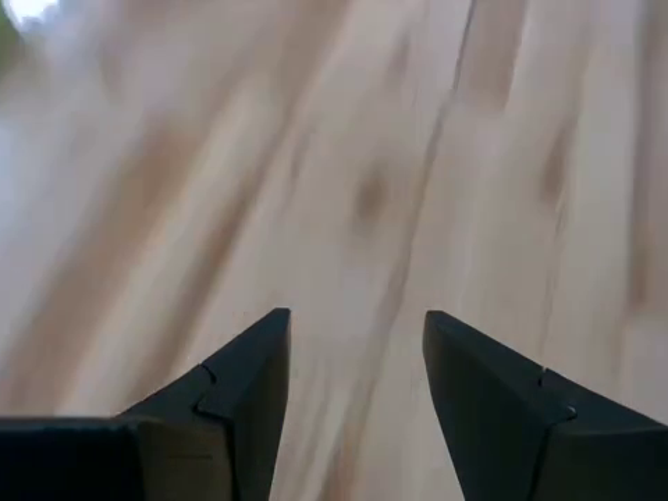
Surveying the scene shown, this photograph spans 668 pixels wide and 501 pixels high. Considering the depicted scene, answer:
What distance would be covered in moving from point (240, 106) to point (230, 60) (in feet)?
0.144

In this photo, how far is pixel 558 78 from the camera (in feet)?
1.085

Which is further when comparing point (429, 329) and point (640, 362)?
point (640, 362)

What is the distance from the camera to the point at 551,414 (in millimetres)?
61

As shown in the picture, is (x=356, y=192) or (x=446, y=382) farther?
(x=356, y=192)

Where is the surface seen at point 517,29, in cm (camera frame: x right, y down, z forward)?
(14.2, -17.1, 35.1)

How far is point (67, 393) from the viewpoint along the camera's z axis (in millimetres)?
217

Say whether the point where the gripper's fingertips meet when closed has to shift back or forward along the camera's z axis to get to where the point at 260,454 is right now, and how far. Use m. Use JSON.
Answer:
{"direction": "back", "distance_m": 0.033}

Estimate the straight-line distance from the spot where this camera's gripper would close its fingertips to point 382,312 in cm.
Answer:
13.7

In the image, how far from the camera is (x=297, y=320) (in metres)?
0.240

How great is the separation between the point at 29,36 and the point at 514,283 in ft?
1.205

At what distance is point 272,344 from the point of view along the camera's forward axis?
0.273ft

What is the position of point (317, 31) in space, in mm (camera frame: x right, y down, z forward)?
(-12, -164, 337)

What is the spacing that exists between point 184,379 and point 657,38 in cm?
44.1

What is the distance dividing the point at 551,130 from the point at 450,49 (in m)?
0.096

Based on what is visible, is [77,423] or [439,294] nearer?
[77,423]

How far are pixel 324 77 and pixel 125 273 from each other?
0.187 m

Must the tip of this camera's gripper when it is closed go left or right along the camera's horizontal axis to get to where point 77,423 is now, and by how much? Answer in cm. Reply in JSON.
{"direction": "left", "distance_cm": 2.8}

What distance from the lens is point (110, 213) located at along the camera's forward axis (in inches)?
10.24

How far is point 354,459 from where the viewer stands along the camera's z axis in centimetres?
21.2

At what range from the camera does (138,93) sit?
0.300 m

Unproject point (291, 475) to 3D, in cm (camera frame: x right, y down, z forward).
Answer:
(-2.0, 10.5, 20.8)

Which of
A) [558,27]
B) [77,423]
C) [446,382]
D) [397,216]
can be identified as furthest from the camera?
[558,27]

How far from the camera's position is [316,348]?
23.4 centimetres

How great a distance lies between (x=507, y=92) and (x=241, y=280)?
228 millimetres

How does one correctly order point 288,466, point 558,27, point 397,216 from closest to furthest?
1. point 288,466
2. point 397,216
3. point 558,27

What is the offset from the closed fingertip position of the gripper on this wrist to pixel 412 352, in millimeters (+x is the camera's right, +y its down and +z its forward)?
(33, 34, 127)
